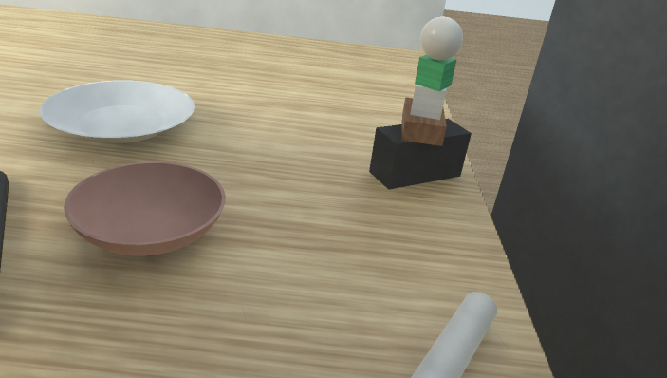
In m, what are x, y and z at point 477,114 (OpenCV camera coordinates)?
(0.687, -0.356, 2.620)

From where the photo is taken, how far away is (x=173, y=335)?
368mm

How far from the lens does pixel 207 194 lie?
48.4 cm

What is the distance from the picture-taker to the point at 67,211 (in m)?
0.419

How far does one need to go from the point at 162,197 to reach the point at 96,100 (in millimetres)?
239

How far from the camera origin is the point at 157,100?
673mm

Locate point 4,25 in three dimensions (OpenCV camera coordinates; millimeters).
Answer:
(-552, -275, 900)

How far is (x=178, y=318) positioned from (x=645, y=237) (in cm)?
54.5

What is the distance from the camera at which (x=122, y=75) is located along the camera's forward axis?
0.761 metres

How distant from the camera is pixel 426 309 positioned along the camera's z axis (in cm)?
41.8

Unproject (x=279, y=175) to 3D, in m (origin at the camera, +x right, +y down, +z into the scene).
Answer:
(-0.056, -0.014, 0.568)

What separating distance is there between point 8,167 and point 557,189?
2.556 feet

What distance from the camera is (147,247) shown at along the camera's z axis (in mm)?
399

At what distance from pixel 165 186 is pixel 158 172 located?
0.048 ft

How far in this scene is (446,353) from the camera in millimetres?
348

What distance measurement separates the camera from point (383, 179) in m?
0.571

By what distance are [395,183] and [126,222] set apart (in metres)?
0.263
